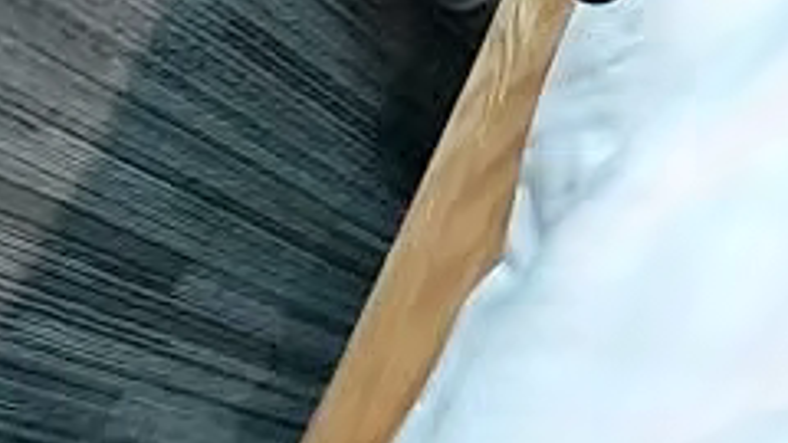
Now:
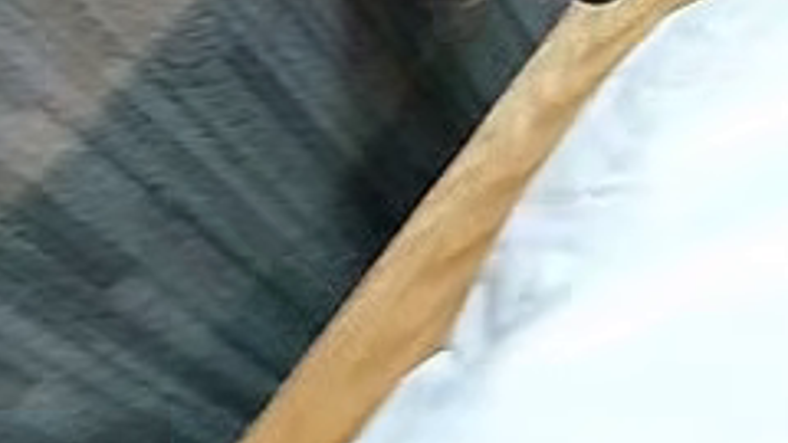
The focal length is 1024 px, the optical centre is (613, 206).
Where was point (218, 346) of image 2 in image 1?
[294, 325]
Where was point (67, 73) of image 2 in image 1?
[66, 84]
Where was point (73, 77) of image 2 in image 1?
[74, 86]
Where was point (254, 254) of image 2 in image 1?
[307, 228]
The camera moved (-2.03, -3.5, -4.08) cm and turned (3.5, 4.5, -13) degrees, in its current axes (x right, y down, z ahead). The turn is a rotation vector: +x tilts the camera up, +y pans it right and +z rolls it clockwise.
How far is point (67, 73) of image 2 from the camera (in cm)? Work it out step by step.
Same point in image 1: (66, 84)
Lens distortion: small
Corrected for the turn = (66, 84) rotated by (-3.5, -4.5, 13) degrees = (1, 9)
Shift in x = 1 − 67 = -66 px
Pixels from centre = 1 − 613 = -612 px
Depth = (focal length × move right − pixels from centre × move ahead) ÷ shift = (1024 × (-2.03) − (-612) × (-4.08)) ÷ (-66) = (-2078.72 − 2496.96) ÷ (-66) = -4575.68 ÷ (-66) = 69.3 cm
